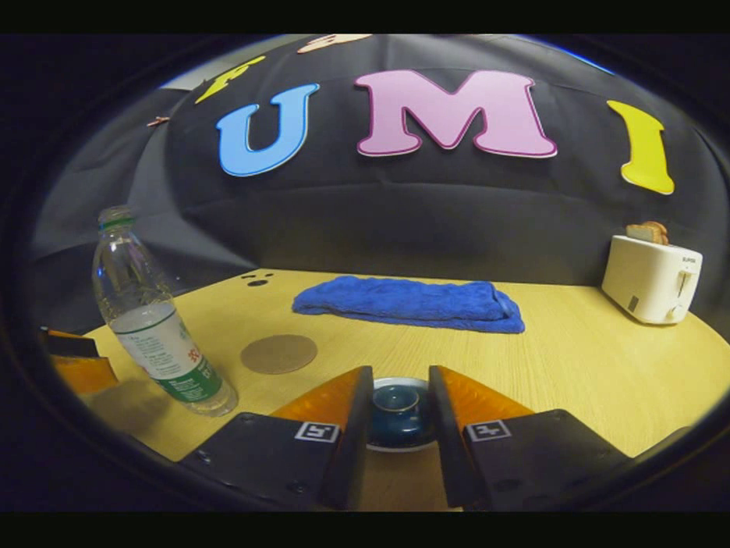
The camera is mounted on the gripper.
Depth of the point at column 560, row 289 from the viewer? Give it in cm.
Roughly 44.4 centimeters
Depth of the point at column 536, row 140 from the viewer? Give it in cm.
Roughly 34.1 centimeters
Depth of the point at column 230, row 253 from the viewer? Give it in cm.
Roughly 82.9 centimeters
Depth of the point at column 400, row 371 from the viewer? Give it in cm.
Roughly 24.4 centimeters
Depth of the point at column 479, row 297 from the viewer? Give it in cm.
Roughly 39.7 centimeters
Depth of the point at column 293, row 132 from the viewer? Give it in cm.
Roughly 51.5 centimeters
